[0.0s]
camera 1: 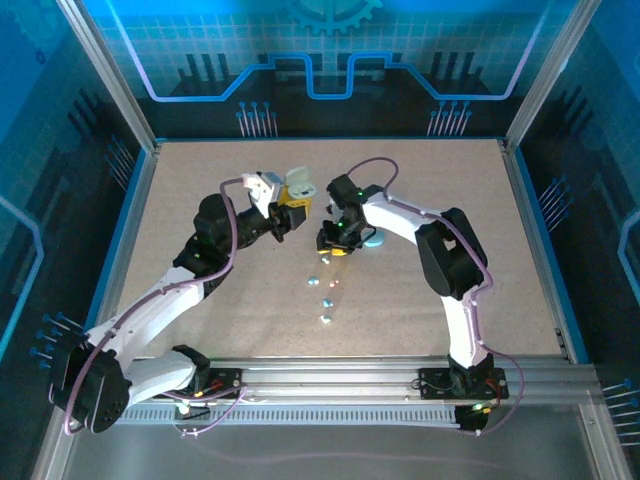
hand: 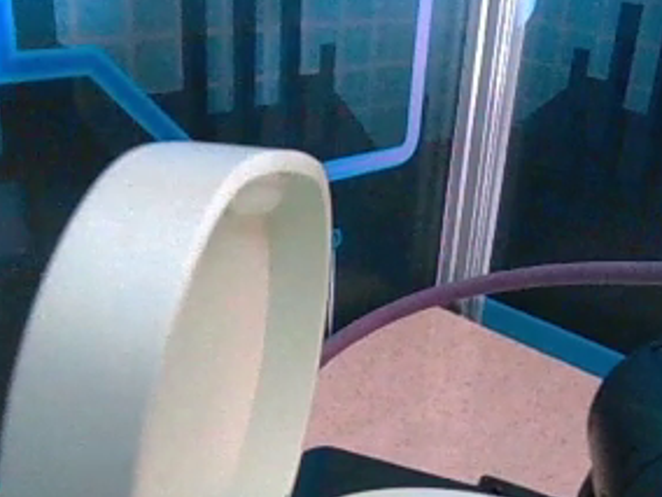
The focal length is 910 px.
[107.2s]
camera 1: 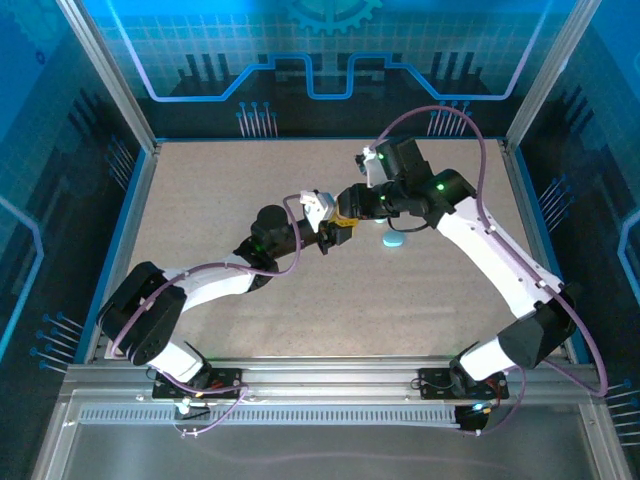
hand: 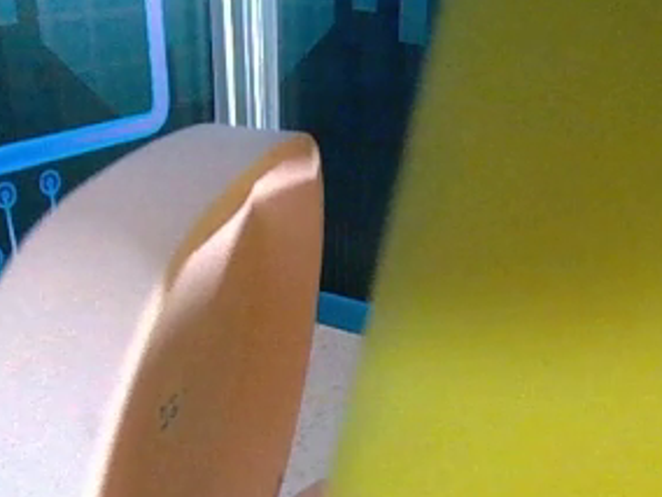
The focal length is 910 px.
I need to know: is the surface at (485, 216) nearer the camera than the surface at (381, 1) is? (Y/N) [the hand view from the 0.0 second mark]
N.
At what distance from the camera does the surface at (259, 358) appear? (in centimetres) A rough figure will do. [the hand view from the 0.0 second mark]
9 cm.
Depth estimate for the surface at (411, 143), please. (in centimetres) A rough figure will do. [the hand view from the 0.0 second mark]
83 cm.
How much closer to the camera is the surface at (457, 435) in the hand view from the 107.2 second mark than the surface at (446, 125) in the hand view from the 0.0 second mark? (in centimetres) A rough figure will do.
83 cm.
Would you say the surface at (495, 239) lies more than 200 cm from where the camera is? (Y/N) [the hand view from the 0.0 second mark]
N.
